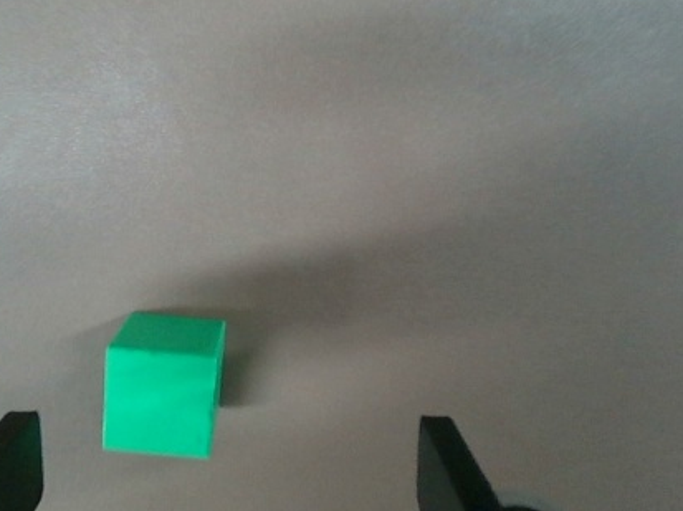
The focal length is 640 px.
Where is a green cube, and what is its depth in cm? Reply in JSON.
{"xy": [164, 356], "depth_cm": 20.4}
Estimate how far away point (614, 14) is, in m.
0.212
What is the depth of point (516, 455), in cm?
23.8
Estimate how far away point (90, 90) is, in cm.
22.1
